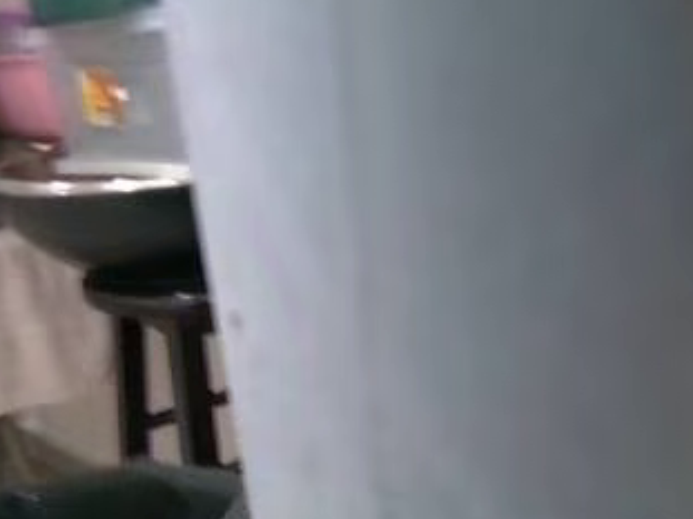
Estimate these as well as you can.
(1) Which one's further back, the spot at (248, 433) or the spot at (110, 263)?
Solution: the spot at (110, 263)
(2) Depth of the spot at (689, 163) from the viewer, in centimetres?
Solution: 4.5 cm
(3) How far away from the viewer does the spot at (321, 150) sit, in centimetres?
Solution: 5.3 cm
